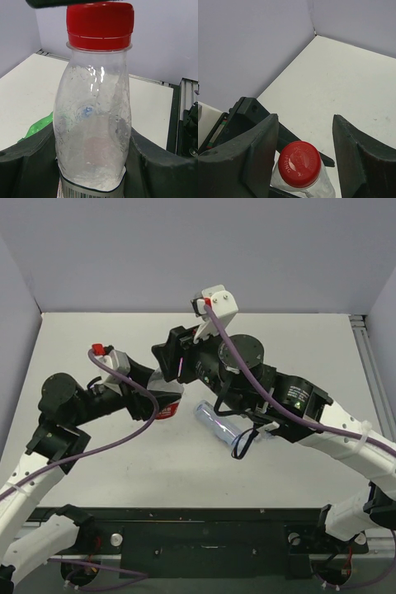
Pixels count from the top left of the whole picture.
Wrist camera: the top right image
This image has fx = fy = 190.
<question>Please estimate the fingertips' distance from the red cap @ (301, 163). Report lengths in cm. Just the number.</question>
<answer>3.5</answer>
